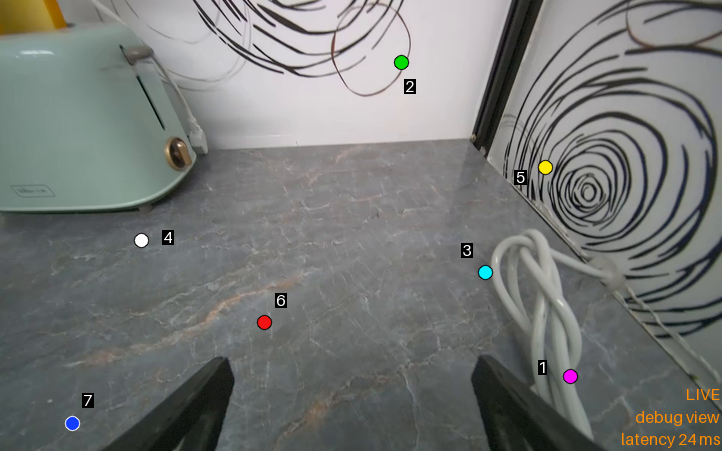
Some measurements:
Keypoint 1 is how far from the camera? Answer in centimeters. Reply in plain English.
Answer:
The range from the camera to keypoint 1 is 14.4 centimeters.
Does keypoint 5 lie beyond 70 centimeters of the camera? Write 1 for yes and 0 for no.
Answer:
0
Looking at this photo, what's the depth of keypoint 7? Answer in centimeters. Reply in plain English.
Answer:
Seen from the camera, keypoint 7 lies at a depth of 15.6 centimeters.
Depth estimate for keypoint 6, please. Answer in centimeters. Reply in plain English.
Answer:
The depth of keypoint 6 is 20.3 centimeters.
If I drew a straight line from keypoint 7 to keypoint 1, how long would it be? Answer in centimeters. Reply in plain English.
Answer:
Keypoint 7 and keypoint 1 sit about 30.1 centimeters from each other.
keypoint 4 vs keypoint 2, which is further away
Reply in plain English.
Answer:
Between keypoint 4 and keypoint 2, the object deeper in the scene is keypoint 2.
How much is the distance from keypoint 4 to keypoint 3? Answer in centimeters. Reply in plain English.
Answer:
The 3D distance between keypoint 4 and keypoint 3 comes to 35.4 centimeters.
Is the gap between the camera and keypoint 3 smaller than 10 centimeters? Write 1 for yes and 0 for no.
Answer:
0
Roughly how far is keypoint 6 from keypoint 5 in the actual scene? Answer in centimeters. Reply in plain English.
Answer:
The actual distance between keypoint 6 and keypoint 5 is close to 40.2 centimeters.
